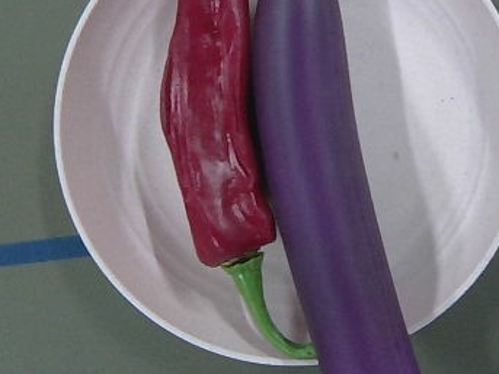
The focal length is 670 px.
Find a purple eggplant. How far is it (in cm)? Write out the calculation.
Location: (307, 127)
Endpoints: (275, 217), (370, 194)
Size in pixels = √((370 − 275)² + (217 − 194)²) = 98 px
Actual size ≈ 3.9 cm
Depth = focal length × actual size ÷ size in pixels = 670 × 3.9 ÷ 98 = 26.7 cm
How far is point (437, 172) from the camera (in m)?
0.30
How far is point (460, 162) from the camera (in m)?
0.30
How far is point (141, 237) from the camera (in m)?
0.30
